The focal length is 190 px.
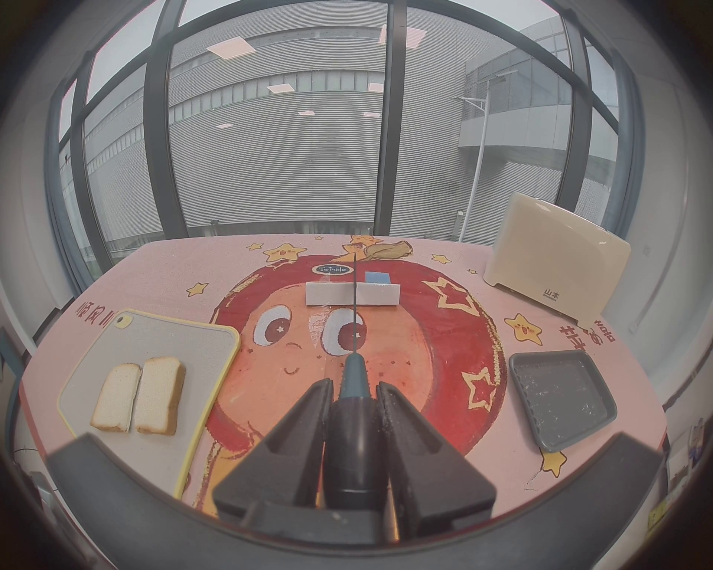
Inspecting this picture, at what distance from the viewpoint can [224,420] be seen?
4.53 inches

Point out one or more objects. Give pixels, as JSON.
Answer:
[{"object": "dark grey rectangular plate", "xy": [564, 396]}]

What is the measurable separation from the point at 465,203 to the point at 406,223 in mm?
400

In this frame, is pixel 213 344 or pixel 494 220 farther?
pixel 494 220

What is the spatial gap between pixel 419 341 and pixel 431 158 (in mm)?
1082

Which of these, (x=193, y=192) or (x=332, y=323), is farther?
(x=193, y=192)

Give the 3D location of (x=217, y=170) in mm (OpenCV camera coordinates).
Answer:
(-860, -719, 936)

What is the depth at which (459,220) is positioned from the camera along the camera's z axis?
1.100 meters

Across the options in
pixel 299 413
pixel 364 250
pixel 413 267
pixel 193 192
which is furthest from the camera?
pixel 193 192

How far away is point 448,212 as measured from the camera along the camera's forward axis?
1.074 metres

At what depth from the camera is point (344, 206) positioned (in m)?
1.118

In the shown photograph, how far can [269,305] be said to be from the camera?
9.06 inches

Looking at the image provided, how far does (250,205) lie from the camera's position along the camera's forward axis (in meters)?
1.091

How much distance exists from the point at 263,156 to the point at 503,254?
4.036 ft

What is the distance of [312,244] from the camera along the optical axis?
390mm

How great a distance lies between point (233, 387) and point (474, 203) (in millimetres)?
1378

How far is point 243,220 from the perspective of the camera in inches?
45.04

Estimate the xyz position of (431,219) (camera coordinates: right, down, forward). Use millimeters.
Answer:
(463, -399, 1103)
